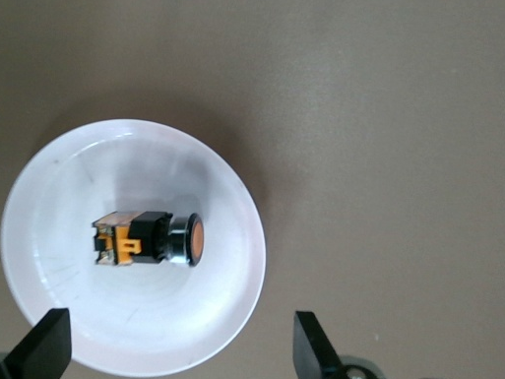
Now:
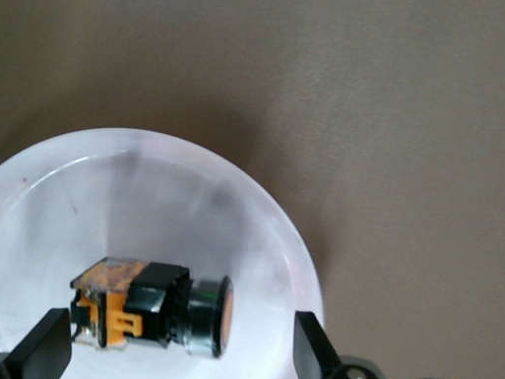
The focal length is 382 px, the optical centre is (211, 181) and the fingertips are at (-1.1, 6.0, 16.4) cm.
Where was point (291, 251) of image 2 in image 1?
[241, 197]
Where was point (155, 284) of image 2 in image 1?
[147, 221]
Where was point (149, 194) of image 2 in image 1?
[141, 164]
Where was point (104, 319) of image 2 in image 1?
[116, 245]
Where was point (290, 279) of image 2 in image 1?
[242, 215]
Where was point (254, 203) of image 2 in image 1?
[213, 165]
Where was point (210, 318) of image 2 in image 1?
[183, 238]
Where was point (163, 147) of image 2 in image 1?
[149, 130]
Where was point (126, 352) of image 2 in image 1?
[132, 267]
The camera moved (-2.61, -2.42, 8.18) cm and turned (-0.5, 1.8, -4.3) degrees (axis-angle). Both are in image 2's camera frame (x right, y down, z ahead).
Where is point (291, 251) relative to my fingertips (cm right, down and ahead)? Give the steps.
Match in image 1: (241, 197)
Lens distortion: small
Without the rotation = (241, 197) rotated by (0.5, -1.8, 4.3) degrees = (228, 195)
Shift in x = 228 − 291 = -63 px
Pixels from centre = 228 − 211 = 17 px
Depth = (focal length × move right − pixels from centre × move ahead) ÷ shift = (382 × (-2.61) − 17 × 8.18) ÷ (-63) = (-997.02 − 139.06) ÷ (-63) = -1136.08 ÷ (-63) = 18.0 cm
Right of the camera = (x − centre x) × depth ÷ focal length = (291 − 211) × 18.0 ÷ 382 = 3.8 cm
Down from the camera = (y − centre y) × depth ÷ focal length = (251 − 181) × 18.0 ÷ 382 = 3.3 cm
Offset = (right, down, depth) − fingertips = (3.8, 3.3, 18.0) − (-1.1, 6.0, 16.4) = (4.9, -2.7, 1.6) cm
Between the fingers? no
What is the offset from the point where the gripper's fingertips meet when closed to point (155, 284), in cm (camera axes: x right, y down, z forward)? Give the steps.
Match in image 1: (147, 221)
Lens distortion: small
Without the rotation = (147, 221) rotated by (0.5, -1.8, 4.3) degrees = (132, 212)
Shift in y = 212 − 284 = -72 px
Pixels from centre = 212 − 181 = 31 px
Depth = (focal length × move down − pixels from centre × move ahead) ÷ shift = (382 × (-2.42) − 31 × 8.18) ÷ (-72) = (-924.44 − 253.58) ÷ (-72) = -1178.02 ÷ (-72) = 16.4 cm
Right of the camera = (x − centre x) × depth ÷ focal length = (155 − 211) × 16.4 ÷ 382 = -2.4 cm
Down from the camera = (y − centre y) × depth ÷ focal length = (284 − 181) × 16.4 ÷ 382 = 4.4 cm
Offset = (right, down, depth) − fingertips = (-2.4, 4.4, 16.4) − (-1.1, 6.0, 16.4) = (-1.3, -1.6, 0.0) cm
Between the fingers? maybe
